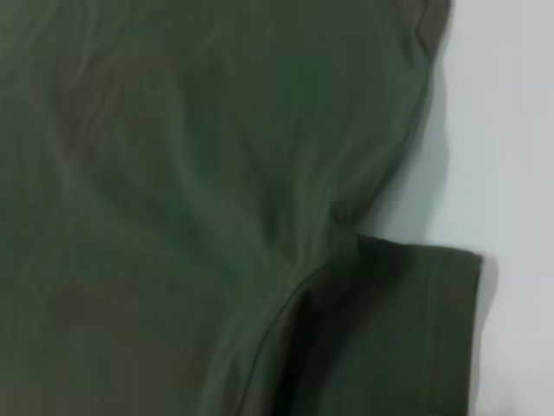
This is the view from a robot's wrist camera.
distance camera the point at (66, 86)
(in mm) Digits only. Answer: 436
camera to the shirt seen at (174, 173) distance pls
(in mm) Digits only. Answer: 339
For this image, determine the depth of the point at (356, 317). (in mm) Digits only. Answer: 253
